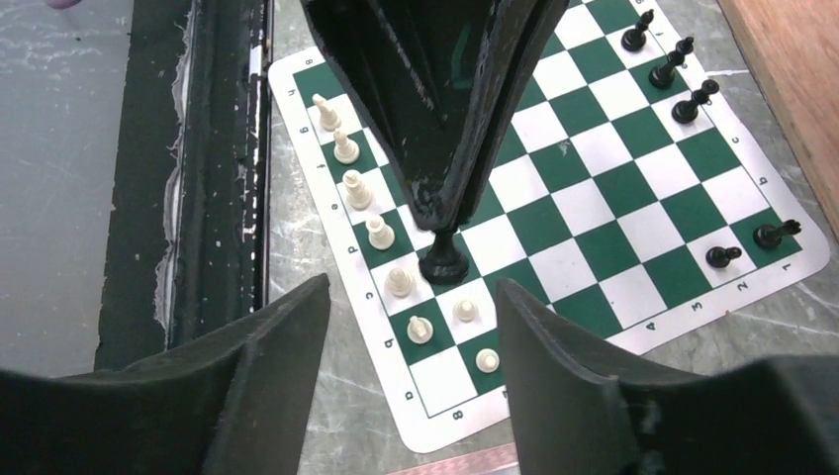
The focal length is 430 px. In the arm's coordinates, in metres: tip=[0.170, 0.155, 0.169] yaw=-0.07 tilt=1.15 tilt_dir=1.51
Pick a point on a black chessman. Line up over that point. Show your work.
Black chessman: at (686, 109)
Going straight down, the gripper lands at: (427, 324)
Gap right in the image ≈ 0.202 m
Gap up in the image ≈ 0.163 m
Image right, in the arm's axes = (cos(yaw), sin(yaw)) = (cos(-0.07), sin(-0.07)) = (0.998, -0.070)
Image up, in the arm's axes = (-sin(yaw), cos(yaw)) = (0.070, 0.998)
Move = gap right · image right + gap up · image up = 0.202 · (0.998, -0.070) + 0.163 · (0.070, 0.998) = (0.213, 0.149) m
Target = tip + move = (0.170, 0.155) + (0.213, 0.149) = (0.383, 0.304) m
Length of the move = √(0.213² + 0.149²) = 0.260 m
Lined up already (within 0.02 m)? 0.260 ≥ 0.02, so no
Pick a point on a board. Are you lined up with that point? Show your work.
Board: at (624, 188)
Going straight down, the gripper lands at: (427, 324)
Gap right in the image ≈ 0.150 m
Gap up in the image ≈ 0.102 m
Image right, in the arm's axes = (cos(yaw), sin(yaw)) = (cos(-0.07), sin(-0.07)) = (0.998, -0.070)
Image up, in the arm's axes = (-sin(yaw), cos(yaw)) = (0.070, 0.998)
Move = gap right · image right + gap up · image up = 0.150 · (0.998, -0.070) + 0.102 · (0.070, 0.998) = (0.157, 0.091) m
Target = tip + move = (0.170, 0.155) + (0.157, 0.091) = (0.327, 0.246) m
Length of the move = √(0.157² + 0.091²) = 0.181 m
Lined up (within 0.02 m)? 0.181 ≥ 0.02, so no
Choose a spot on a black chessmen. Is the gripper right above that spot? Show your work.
Black chessmen: at (770, 233)
Going straight down, the gripper lands at: (427, 324)
Gap right in the image ≈ 0.245 m
Gap up in the image ≈ 0.061 m
Image right, in the arm's axes = (cos(yaw), sin(yaw)) = (cos(-0.07), sin(-0.07)) = (0.998, -0.070)
Image up, in the arm's axes = (-sin(yaw), cos(yaw)) = (0.070, 0.998)
Move = gap right · image right + gap up · image up = 0.245 · (0.998, -0.070) + 0.061 · (0.070, 0.998) = (0.249, 0.044) m
Target = tip + move = (0.170, 0.155) + (0.249, 0.044) = (0.419, 0.199) m
Length of the move = √(0.249² + 0.044²) = 0.253 m
Lined up (within 0.02 m)? 0.253 ≥ 0.02, so no
